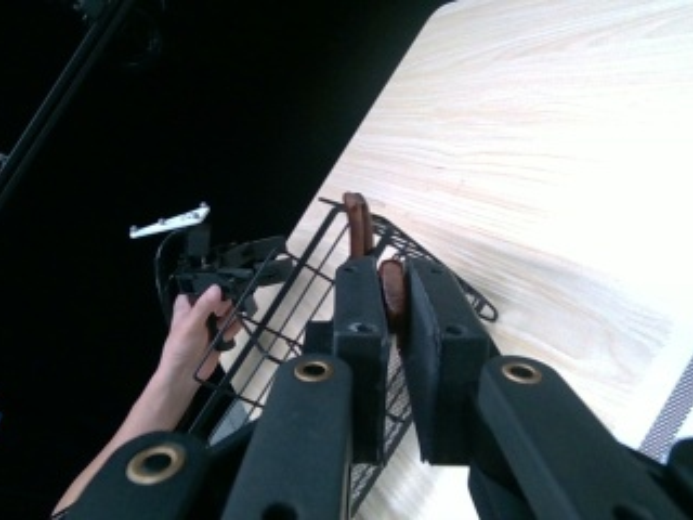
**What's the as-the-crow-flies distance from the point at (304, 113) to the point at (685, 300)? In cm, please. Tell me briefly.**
Measured point to point, the point at (304, 113) and the point at (685, 300) are 108.8 cm apart.

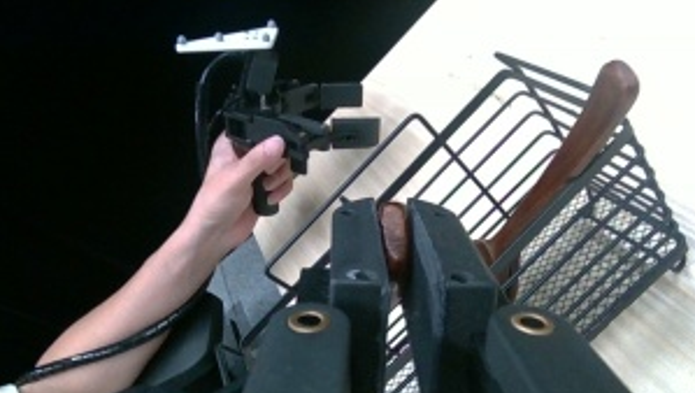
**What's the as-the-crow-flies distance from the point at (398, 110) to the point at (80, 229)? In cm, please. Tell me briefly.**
Measured point to point, the point at (398, 110) and the point at (80, 229) are 96.9 cm apart.

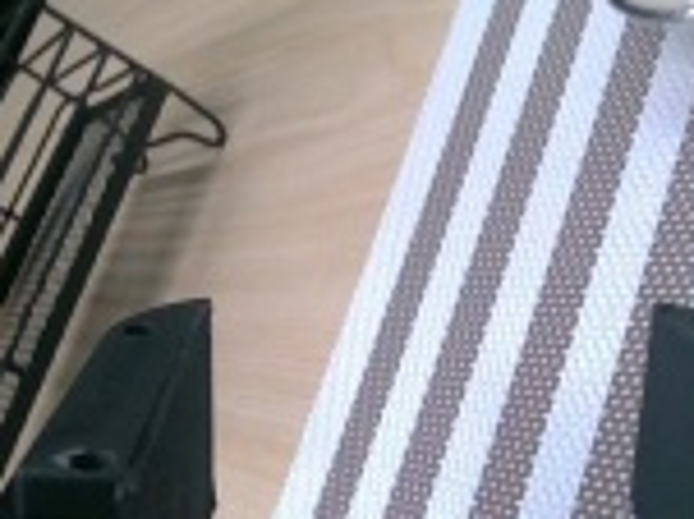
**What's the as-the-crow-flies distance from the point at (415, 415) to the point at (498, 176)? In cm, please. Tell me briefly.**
Measured point to point, the point at (415, 415) and the point at (498, 176) are 5.4 cm apart.

